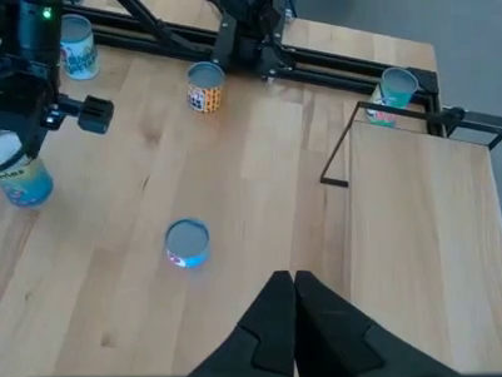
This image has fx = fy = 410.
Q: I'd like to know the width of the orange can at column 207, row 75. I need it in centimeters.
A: about 5.7 centimeters
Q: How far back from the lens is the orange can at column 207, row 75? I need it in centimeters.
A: about 68.8 centimeters
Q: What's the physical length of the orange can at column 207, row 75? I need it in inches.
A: about 3.3 inches
